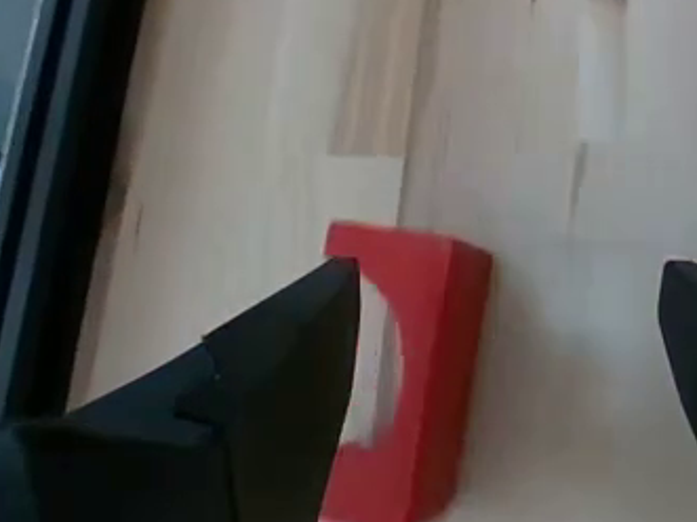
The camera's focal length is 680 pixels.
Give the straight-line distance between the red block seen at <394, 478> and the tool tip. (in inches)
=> 2.1
